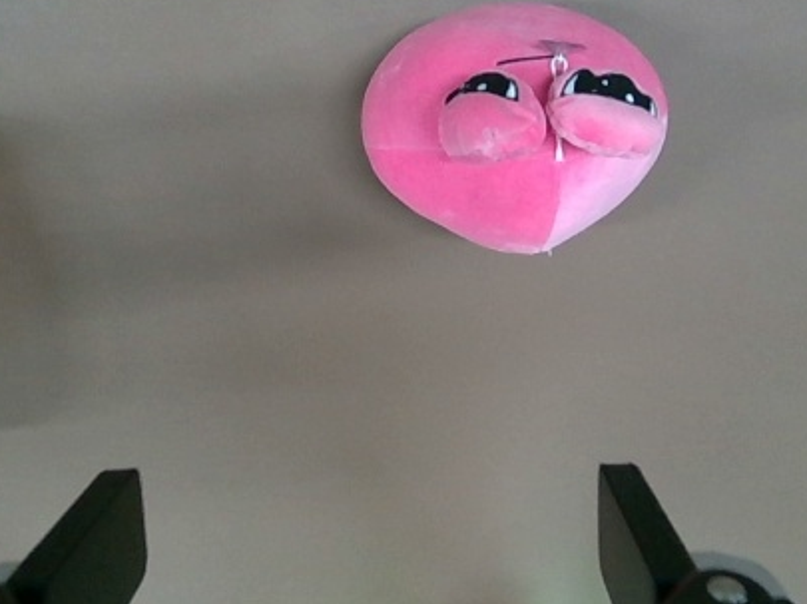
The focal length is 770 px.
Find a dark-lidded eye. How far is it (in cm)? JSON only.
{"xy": [491, 82], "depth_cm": 38.2}
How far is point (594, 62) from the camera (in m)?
0.42
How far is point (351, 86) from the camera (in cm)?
54.9
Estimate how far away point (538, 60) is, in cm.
41.9
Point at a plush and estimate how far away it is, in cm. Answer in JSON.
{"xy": [513, 118], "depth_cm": 36.0}
